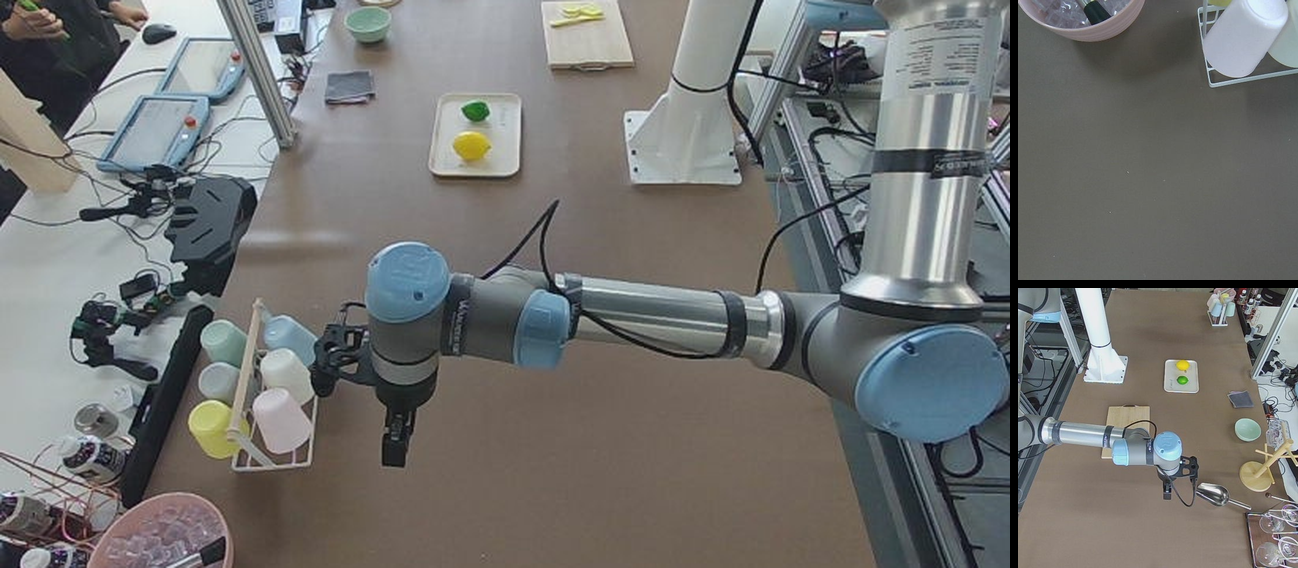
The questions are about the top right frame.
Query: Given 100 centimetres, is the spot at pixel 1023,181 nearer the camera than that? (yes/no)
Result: yes
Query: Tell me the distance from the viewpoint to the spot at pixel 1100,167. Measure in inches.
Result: 17.0 inches
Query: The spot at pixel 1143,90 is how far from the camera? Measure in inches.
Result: 17.3 inches
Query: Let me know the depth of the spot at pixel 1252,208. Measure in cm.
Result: 38.7 centimetres
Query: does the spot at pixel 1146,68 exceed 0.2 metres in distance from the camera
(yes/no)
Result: yes
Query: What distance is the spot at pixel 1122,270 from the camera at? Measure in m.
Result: 0.402 metres
